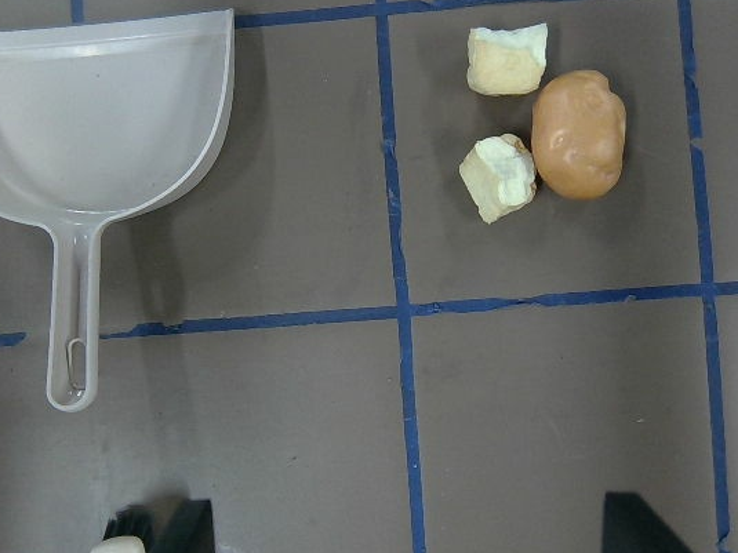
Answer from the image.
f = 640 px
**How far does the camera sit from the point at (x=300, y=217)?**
504 mm

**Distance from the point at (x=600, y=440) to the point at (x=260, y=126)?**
365 mm

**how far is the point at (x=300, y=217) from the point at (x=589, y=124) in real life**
225 mm

